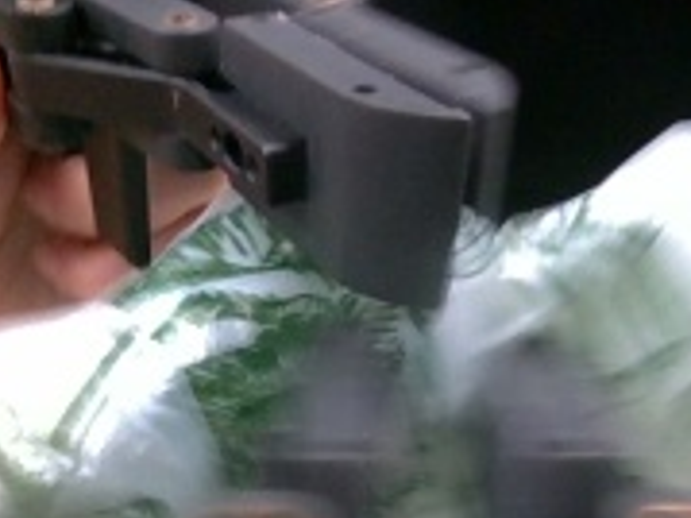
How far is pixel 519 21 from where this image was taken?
4.572ft

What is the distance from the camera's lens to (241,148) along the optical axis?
4.81 inches

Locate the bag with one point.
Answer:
[113,415]

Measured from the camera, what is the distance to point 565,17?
1414 millimetres

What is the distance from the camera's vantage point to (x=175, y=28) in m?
0.128

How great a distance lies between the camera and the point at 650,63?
1504 mm
